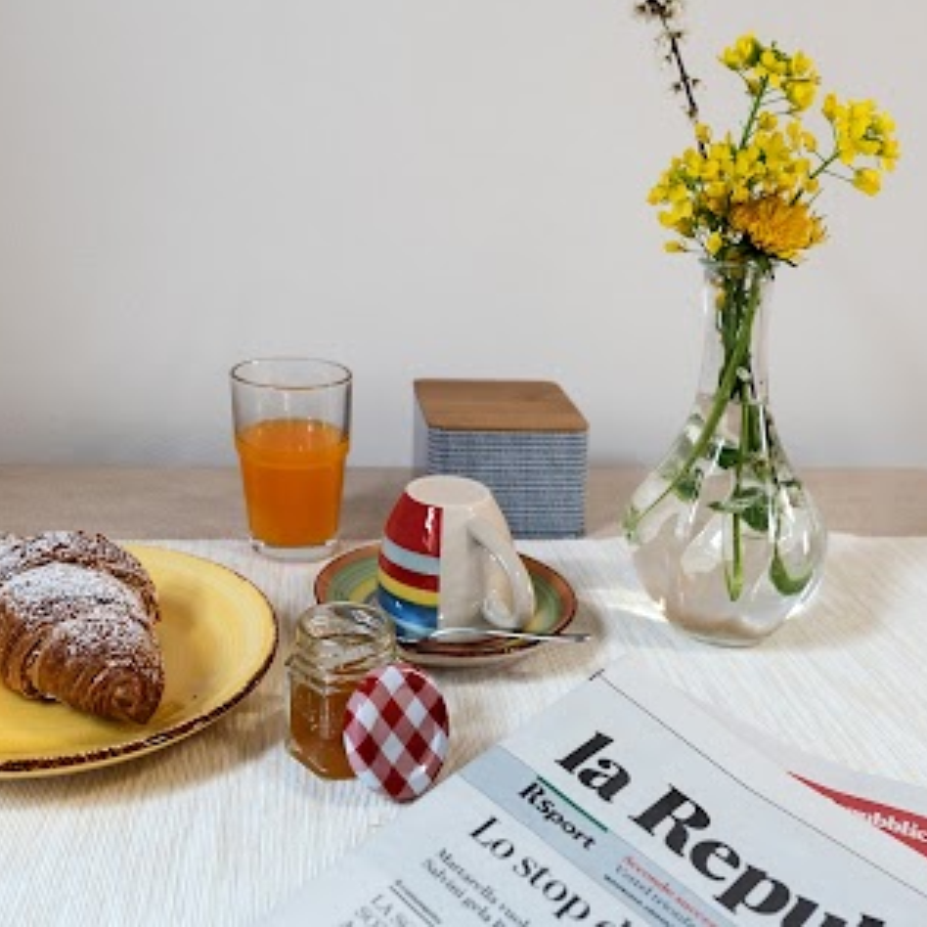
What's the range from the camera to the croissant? Approx. 103.5 cm
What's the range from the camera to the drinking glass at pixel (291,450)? Approx. 124.0 cm
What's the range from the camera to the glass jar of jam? Approx. 99.9 cm
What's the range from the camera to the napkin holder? Approx. 127.7 cm
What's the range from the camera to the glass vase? Approx. 113.7 cm
